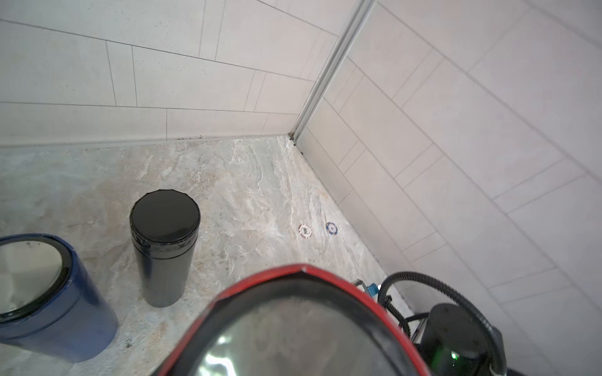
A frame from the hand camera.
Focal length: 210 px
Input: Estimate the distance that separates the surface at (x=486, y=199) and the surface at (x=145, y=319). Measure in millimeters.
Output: 687
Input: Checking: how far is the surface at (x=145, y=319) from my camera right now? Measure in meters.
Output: 0.329
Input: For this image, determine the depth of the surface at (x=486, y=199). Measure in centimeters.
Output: 45.5
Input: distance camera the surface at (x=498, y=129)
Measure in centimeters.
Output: 42.2
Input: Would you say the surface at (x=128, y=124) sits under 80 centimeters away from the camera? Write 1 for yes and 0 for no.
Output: 1
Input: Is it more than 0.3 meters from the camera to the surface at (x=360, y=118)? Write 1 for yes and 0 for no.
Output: 1
